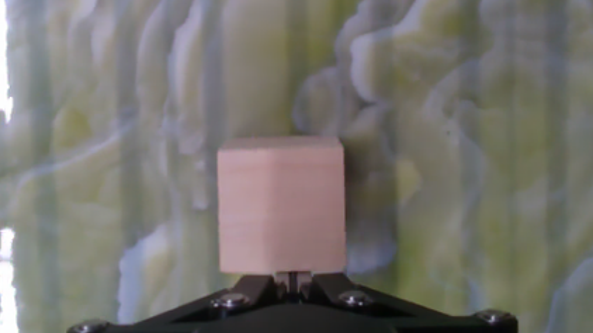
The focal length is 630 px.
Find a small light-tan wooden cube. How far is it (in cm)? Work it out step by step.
Position in the image: (281, 181)
Edges: (218, 206), (343, 203)
Apparent size = sqrt((343 - 218)**2 + (206 - 203)**2) = 125 px
Physical size ~ 4.9 cm
Distance = focal length * physical size / apparent size = 630 * 4.9 / 125 = 24.7 cm
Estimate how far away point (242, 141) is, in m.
0.28
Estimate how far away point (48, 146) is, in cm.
29.6
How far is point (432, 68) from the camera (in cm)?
29.7
